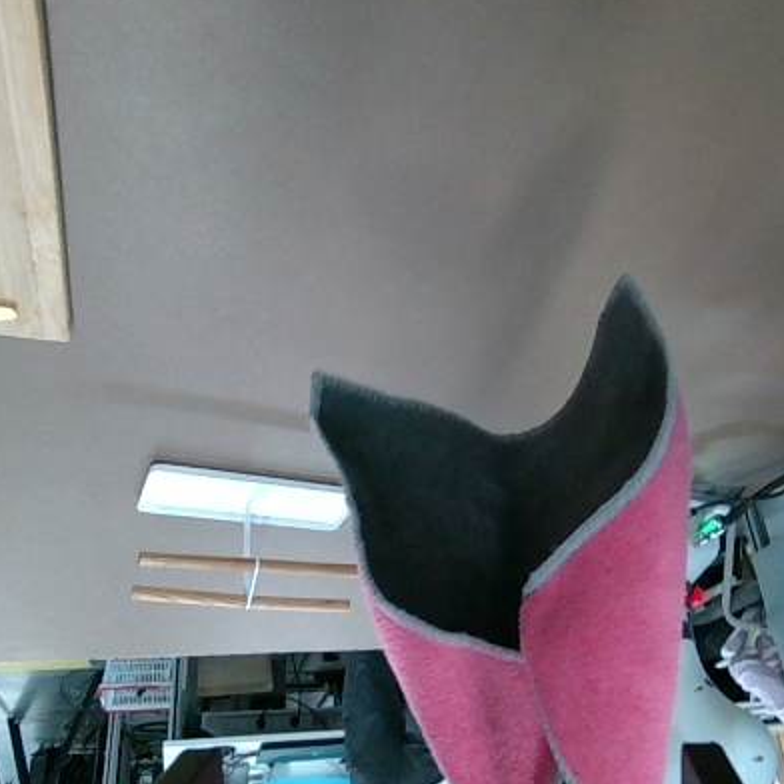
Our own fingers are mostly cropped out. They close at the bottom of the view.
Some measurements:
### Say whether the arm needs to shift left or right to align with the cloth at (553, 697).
right

